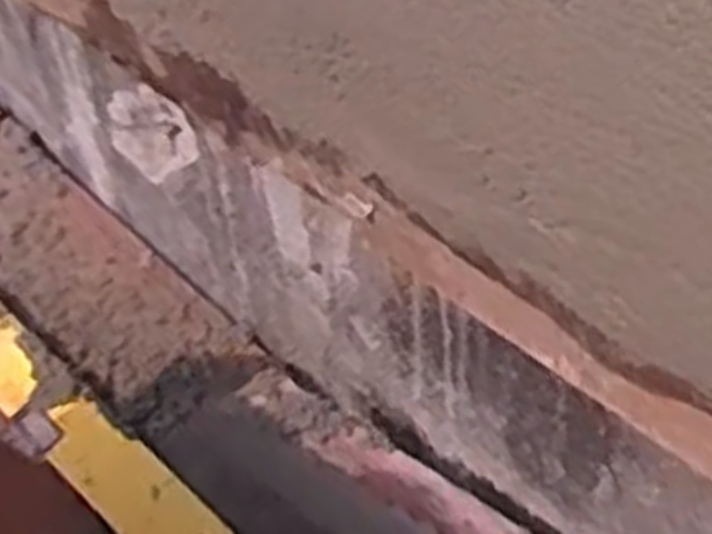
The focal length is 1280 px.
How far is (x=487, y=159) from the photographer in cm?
54.7

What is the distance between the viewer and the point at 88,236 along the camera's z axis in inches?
41.62

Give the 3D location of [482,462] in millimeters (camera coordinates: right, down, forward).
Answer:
(80, 124, 809)

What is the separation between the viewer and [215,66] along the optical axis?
2.265 ft

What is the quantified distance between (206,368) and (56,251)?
7.19 inches

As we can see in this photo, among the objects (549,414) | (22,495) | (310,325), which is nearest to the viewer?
(22,495)

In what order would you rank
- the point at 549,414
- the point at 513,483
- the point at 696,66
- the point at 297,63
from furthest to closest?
1. the point at 513,483
2. the point at 549,414
3. the point at 297,63
4. the point at 696,66

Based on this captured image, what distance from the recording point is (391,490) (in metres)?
0.714

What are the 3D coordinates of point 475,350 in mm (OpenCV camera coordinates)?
(69, 48, 738)

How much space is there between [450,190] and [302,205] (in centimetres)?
22.6

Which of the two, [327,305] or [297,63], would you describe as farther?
[327,305]

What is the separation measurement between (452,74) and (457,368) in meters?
0.274

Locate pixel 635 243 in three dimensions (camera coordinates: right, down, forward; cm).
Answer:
(11.3, -1.0, 50.9)

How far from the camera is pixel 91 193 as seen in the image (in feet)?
3.560

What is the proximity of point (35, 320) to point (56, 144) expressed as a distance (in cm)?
18.3

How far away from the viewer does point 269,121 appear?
68.4cm

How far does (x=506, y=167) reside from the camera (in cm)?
54.0

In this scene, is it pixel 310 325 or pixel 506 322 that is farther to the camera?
pixel 310 325

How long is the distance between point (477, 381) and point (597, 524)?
0.110 m

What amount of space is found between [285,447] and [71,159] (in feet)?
1.536

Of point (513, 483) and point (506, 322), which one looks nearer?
point (506, 322)

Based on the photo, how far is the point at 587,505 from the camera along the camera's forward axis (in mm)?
740

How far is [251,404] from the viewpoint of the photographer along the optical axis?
2.459ft
